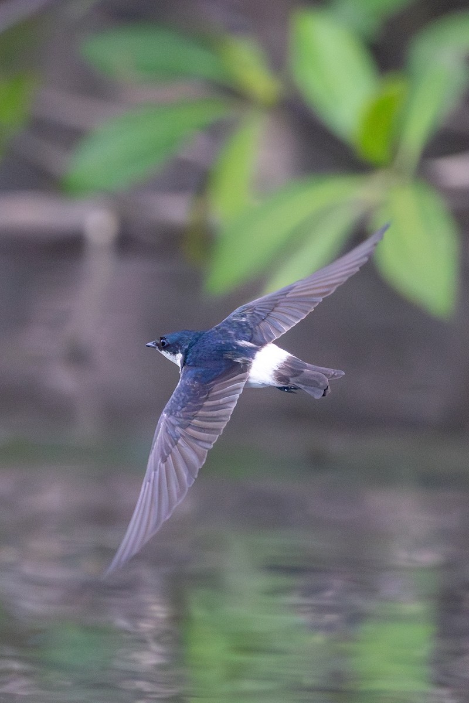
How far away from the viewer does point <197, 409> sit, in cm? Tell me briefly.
About 85.8 cm from the camera.
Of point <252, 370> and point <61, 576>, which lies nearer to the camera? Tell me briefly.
Point <252, 370>, I think.
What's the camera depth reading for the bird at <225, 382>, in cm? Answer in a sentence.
It's roughly 87.1 cm from the lens.
